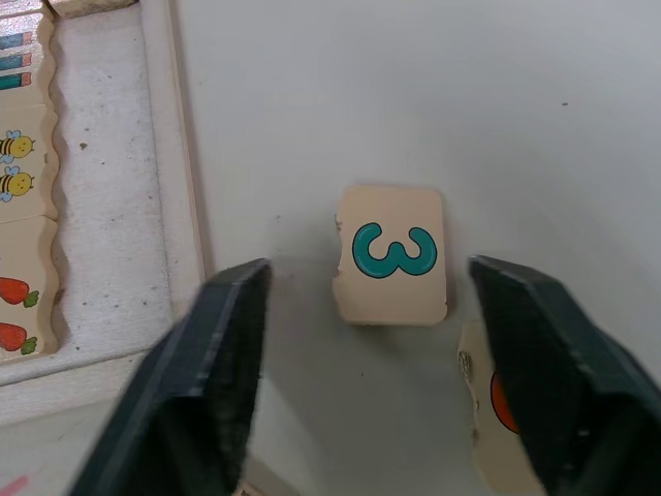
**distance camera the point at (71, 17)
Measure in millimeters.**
About 128 mm.

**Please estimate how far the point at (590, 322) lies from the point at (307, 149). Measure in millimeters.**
About 78 mm.

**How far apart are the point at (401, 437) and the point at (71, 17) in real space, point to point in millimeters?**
About 157 mm.

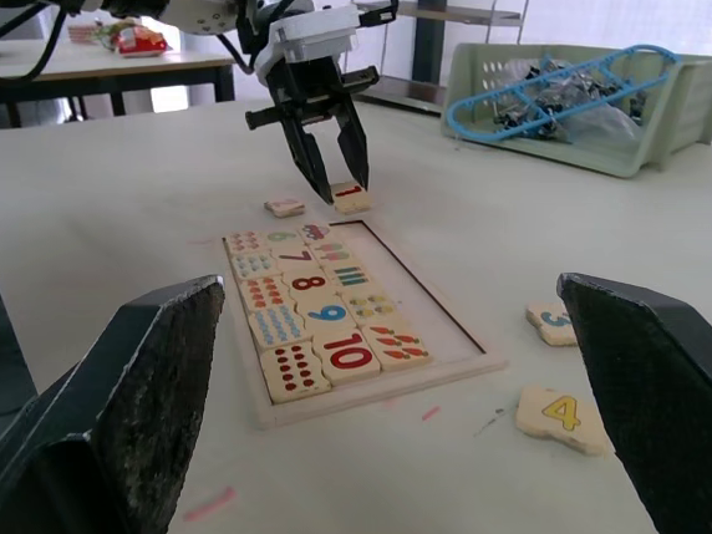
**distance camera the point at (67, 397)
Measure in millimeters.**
About 59 mm.

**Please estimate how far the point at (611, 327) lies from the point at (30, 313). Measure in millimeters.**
About 313 mm.

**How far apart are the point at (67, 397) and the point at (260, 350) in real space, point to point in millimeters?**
About 197 mm.

